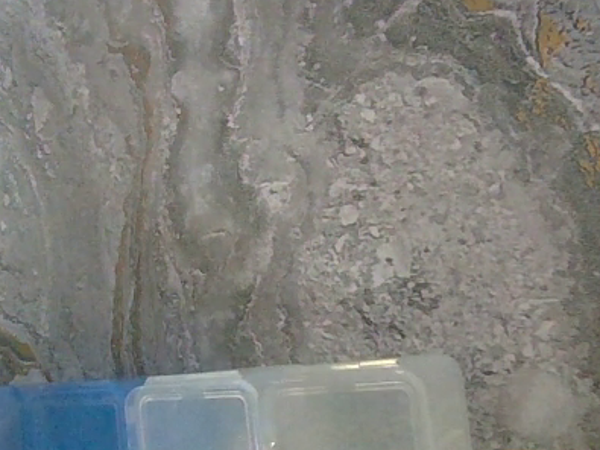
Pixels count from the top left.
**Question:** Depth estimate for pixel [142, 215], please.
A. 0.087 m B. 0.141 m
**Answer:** B. 0.141 m

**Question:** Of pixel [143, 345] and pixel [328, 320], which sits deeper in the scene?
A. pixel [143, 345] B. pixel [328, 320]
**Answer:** A. pixel [143, 345]

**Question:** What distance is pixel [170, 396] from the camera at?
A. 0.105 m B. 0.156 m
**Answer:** A. 0.105 m

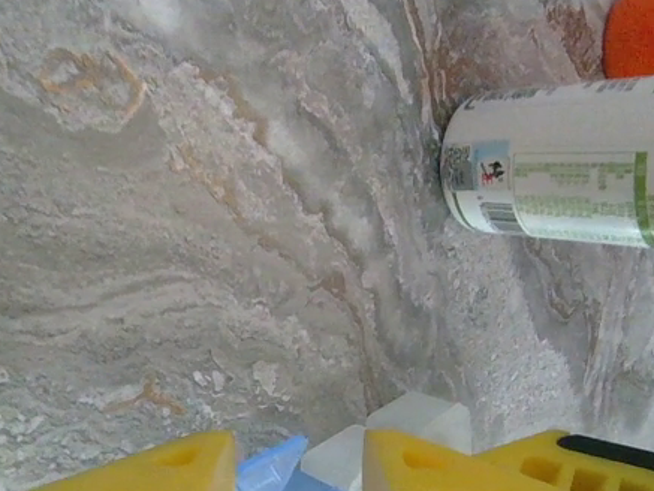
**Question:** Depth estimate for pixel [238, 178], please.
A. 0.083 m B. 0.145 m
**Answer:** B. 0.145 m

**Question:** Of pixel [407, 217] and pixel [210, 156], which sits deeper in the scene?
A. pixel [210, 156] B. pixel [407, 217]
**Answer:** B. pixel [407, 217]

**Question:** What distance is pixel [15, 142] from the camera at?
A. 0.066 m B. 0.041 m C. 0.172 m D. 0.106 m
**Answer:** D. 0.106 m

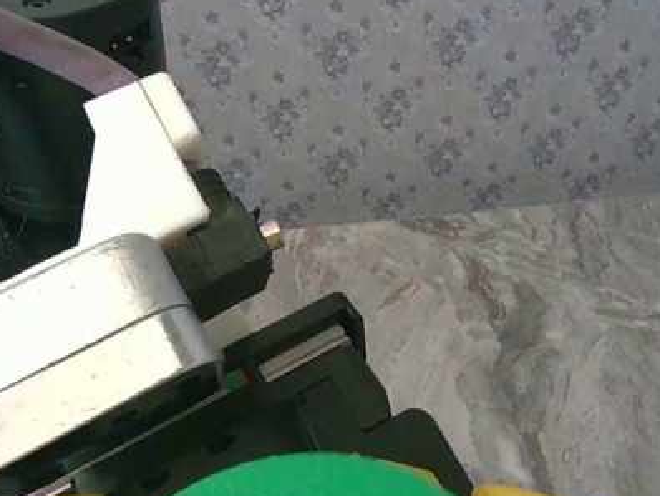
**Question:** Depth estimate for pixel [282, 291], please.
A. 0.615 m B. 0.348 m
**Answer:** A. 0.615 m

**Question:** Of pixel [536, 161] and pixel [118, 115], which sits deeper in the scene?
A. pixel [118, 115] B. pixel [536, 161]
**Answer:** B. pixel [536, 161]

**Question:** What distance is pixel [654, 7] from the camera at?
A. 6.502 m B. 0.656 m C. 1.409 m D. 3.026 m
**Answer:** B. 0.656 m

